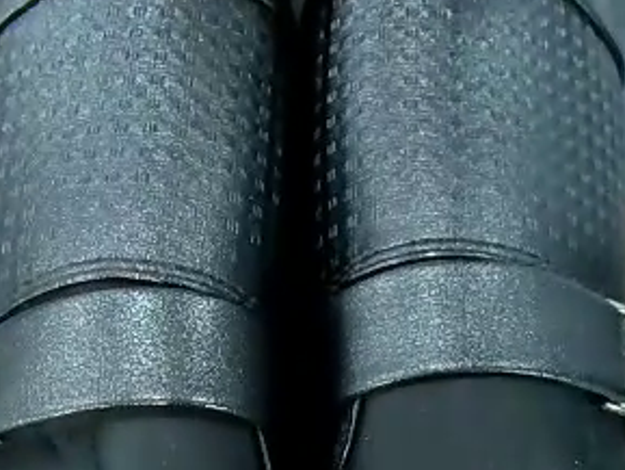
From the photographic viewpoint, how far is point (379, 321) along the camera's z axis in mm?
124

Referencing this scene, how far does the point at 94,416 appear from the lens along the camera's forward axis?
113 millimetres

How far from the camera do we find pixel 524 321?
4.75 inches

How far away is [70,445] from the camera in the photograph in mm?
112

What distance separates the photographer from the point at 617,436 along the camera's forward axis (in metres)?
0.119

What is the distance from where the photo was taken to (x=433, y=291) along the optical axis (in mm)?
124

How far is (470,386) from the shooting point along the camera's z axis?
116 mm

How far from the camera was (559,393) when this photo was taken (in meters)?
0.117
